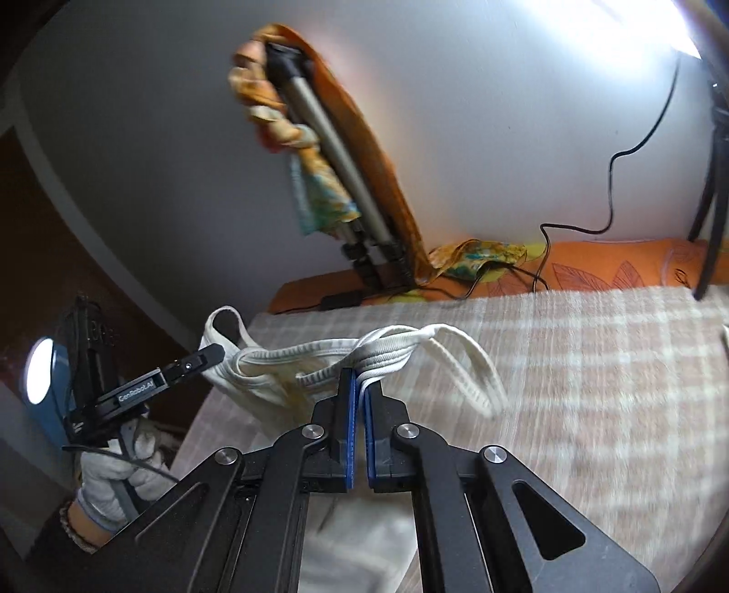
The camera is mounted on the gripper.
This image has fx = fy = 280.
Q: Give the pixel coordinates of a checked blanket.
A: <592, 388>
